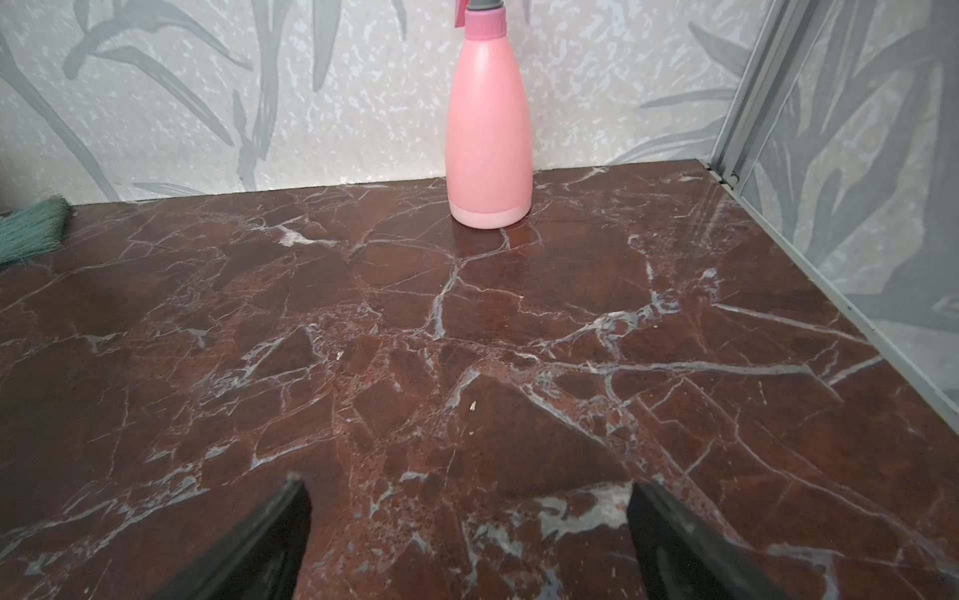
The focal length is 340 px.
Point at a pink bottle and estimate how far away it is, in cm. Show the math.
Pixel: (487, 126)
Edges: (448, 114), (528, 114)
Size in the image = 528 - 448 = 80 px
Physical size ~ 6.6 cm
Distance = focal length * physical size / size in the image = 340 * 6.6 / 80 = 28.1 cm
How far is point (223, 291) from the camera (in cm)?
29.9
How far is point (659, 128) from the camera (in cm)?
39.8
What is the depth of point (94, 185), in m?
0.467
